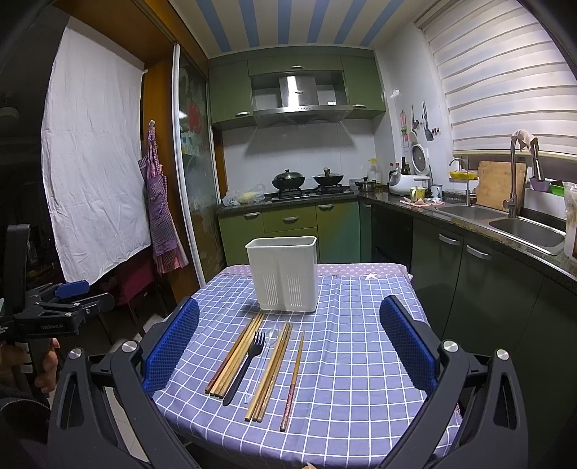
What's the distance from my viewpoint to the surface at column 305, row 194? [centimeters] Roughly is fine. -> 204 cm
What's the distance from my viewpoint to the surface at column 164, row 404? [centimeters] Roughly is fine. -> 24 cm
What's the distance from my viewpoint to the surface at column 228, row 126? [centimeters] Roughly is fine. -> 209 cm
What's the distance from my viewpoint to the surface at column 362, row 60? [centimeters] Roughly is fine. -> 167 cm
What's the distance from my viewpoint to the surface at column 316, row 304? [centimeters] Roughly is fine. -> 48 cm
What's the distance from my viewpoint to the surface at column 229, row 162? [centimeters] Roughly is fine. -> 232 cm
